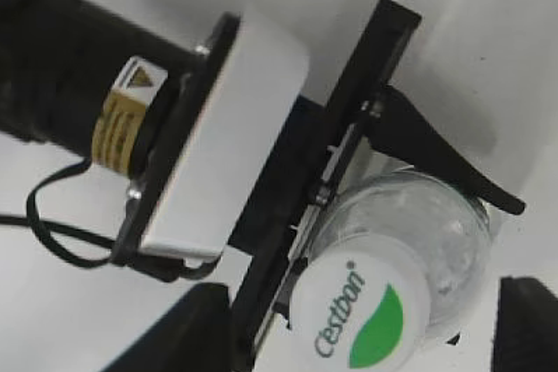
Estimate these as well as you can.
[request] From the wrist camera view, how far is the white cap from the fingertips (mm)?
[reply] about 21 mm
[request] remaining end effector advance to the bottle (mm)?
[reply] about 27 mm
